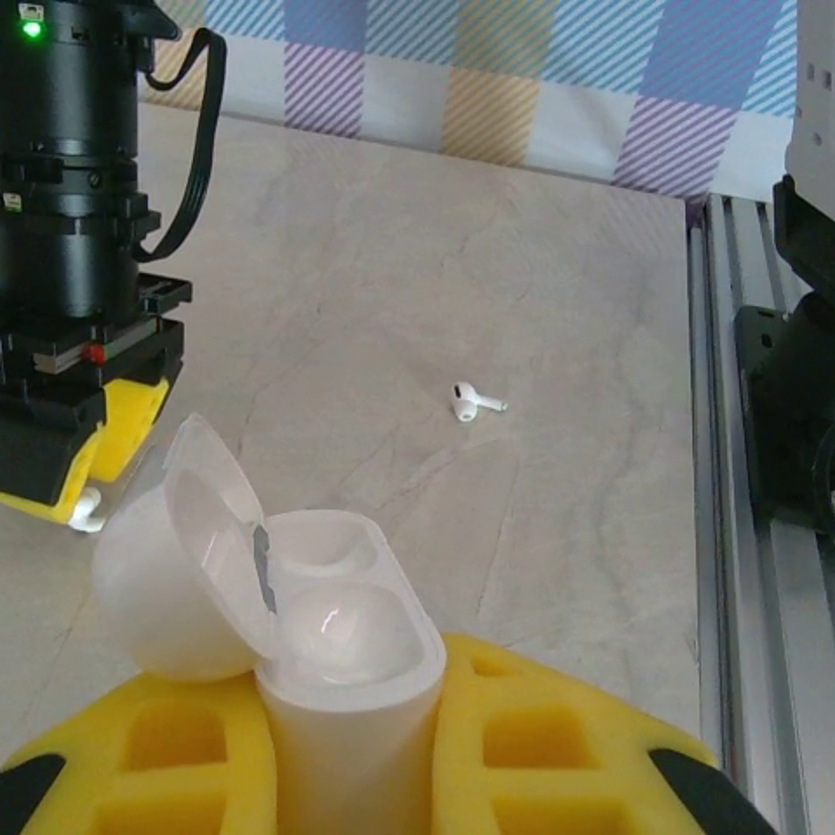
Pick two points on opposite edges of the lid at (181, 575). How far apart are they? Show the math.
Real span ≈ 2.5 cm
Opposite edges: (169, 454), (192, 679)
Span in pixels = √((192 - 169)² + (679 - 454)²) = 226 px
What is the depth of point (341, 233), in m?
0.549
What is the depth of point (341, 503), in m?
0.343
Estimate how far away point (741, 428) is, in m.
0.398
